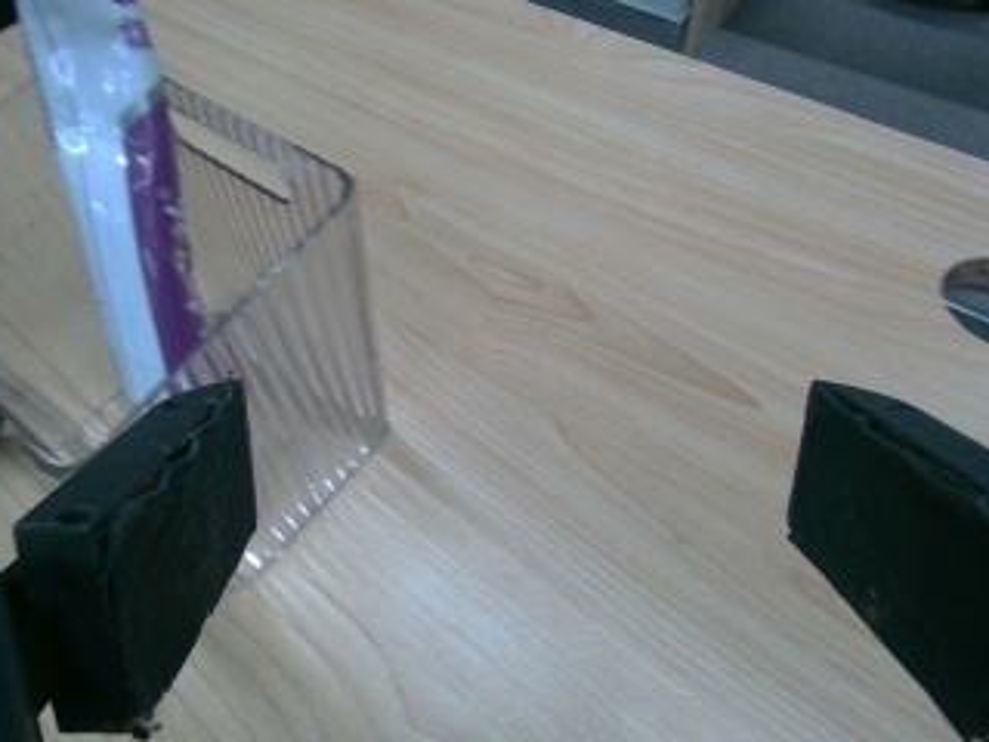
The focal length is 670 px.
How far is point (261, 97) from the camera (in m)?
0.37
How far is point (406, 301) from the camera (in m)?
0.29
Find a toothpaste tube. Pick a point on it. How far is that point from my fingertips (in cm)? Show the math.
Where the fingertips would meet: at (518, 410), depth ~ 11.2 cm
Toothpaste tube: at (88, 35), depth ~ 17.0 cm
Ahead = object depth - fingertip depth = 17.0 - 11.2 = 5.8 cm
Right of the fingertips ~ -10.5 cm
Down from the fingertips ~ -9.2 cm
Straight-line distance = sqrt(ahead**2 + right**2 + down**2) = sqrt(5.8**2 + (-10.5)**2 + (-9.2)**2) = 15.1 cm
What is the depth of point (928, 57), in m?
1.31
